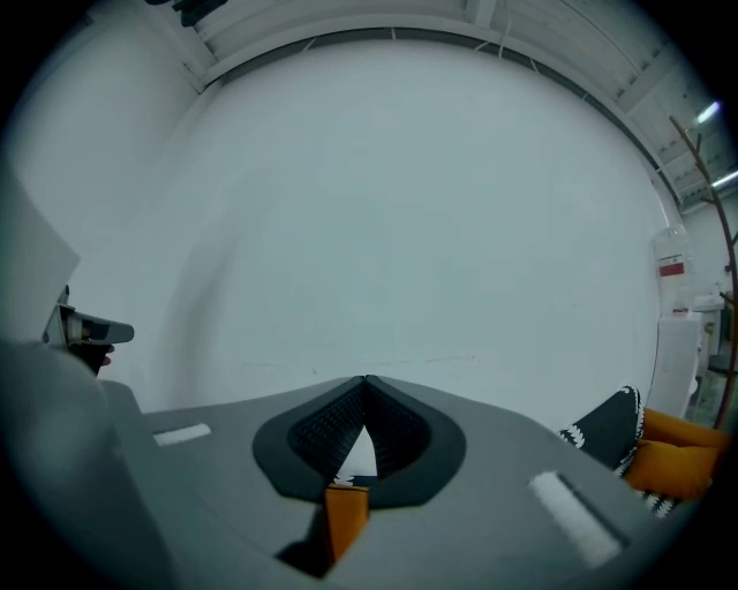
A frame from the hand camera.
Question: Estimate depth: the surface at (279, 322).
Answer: That's 0.351 meters.

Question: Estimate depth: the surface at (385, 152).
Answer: That's 0.362 meters.

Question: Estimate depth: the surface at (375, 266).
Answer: That's 0.341 meters.

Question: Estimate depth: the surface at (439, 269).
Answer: That's 0.328 meters.

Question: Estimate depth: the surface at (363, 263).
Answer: That's 0.344 meters.

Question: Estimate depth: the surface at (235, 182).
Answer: That's 0.399 meters.

